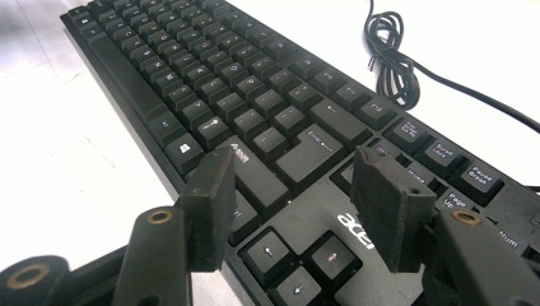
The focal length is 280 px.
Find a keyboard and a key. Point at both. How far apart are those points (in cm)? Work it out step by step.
Keyboard: at (213, 84), depth ≈ 17.9 cm
Key: at (316, 156), depth ≈ 14.2 cm
Difference across the image ≈ 7.5 cm
Depth difference = 17.9 - 14.2 = 3.7 cm
Distance = √(difference across the image² + depth difference²) = √(7.5² + 3.7²) = 8.4 cm
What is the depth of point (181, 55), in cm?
20.2
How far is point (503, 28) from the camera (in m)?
0.244
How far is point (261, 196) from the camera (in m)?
0.131
